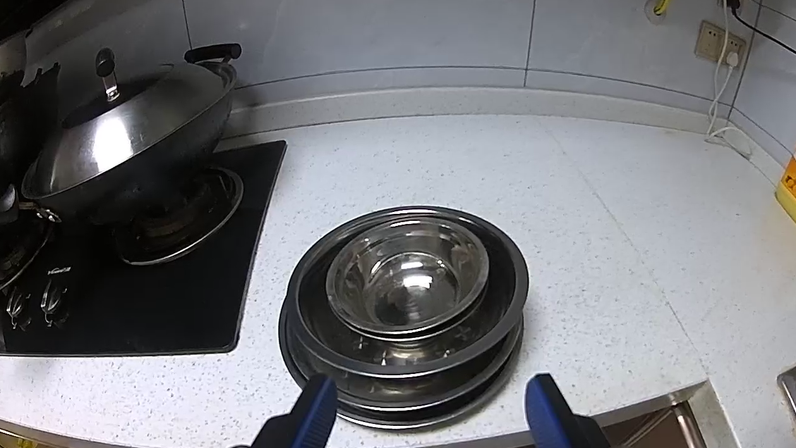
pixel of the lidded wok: [129, 149]
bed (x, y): bed not visible
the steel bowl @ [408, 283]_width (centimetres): 12.7
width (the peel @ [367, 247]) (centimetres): not in this picture
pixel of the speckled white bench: [628, 263]
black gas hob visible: true
